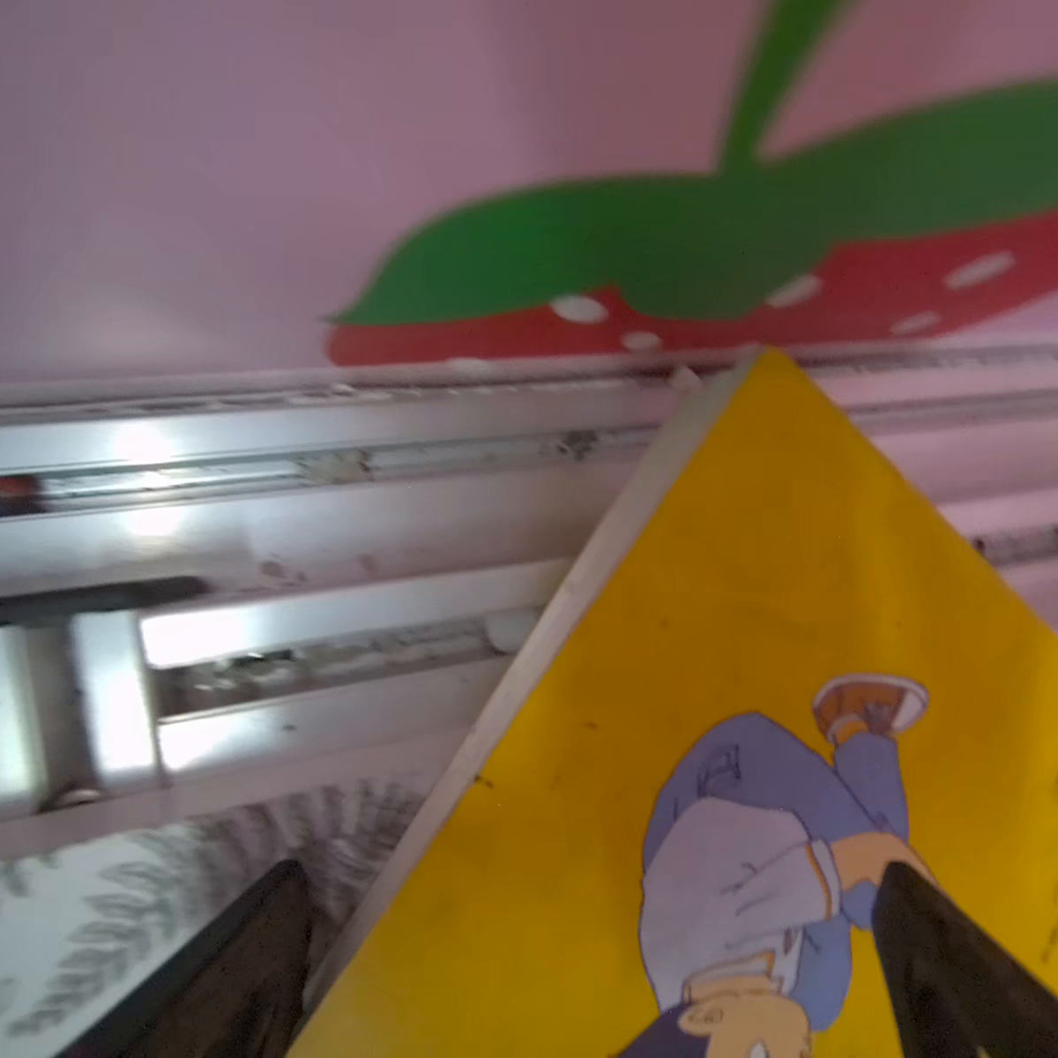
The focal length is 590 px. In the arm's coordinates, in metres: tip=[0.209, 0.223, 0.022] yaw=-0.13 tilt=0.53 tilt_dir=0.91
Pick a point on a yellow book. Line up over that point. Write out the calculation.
Yellow book: pixel (789, 703)
Where the gripper would land: (591, 898)
Gap right in the image ≈ 0.035 m
Gap up in the image ≈ 0.027 m
Image right, in the arm's axes = (cos(yaw), sin(yaw)) = (cos(-0.13), sin(-0.13)) = (0.992, -0.130)
Image up, in the arm's axes = (-sin(yaw), cos(yaw)) = (0.130, 0.992)
Move = gap right × image right + gap up × image up = 0.035 × (0.992, -0.130) + 0.027 × (0.130, 0.992) = (0.038, 0.022) m
Target = tip + move = (0.209, 0.223) + (0.038, 0.022) = (0.247, 0.245) m
Length of the move = √(0.038² + 0.022²) = 0.044 m
Lined up before moving (within 0.02 m)? 0.044 ≥ 0.02, so no
